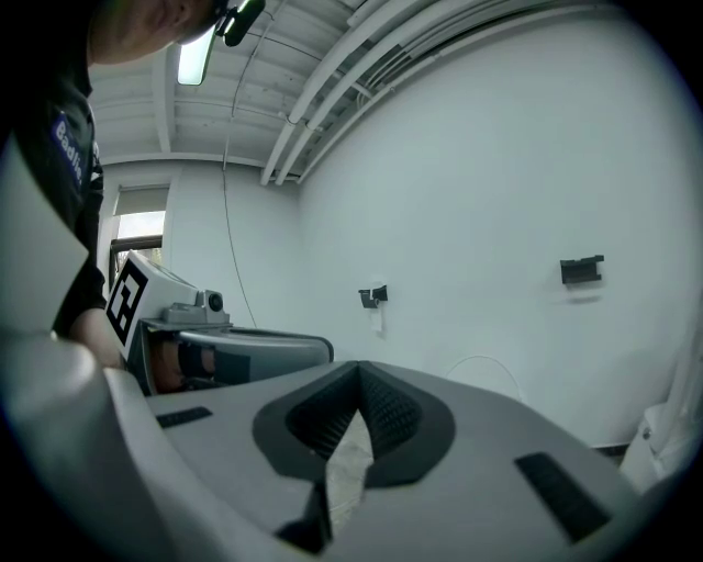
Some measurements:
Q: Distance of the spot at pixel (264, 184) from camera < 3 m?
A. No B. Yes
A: B
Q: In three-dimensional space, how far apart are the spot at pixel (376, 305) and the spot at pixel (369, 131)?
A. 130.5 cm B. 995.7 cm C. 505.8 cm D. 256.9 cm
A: A
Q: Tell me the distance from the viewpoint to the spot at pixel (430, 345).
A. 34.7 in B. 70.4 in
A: A
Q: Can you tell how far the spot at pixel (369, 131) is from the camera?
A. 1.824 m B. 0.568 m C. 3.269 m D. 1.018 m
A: D
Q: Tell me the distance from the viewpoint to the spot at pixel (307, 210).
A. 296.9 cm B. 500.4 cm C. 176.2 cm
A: C
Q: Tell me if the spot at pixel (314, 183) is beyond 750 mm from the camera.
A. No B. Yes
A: B
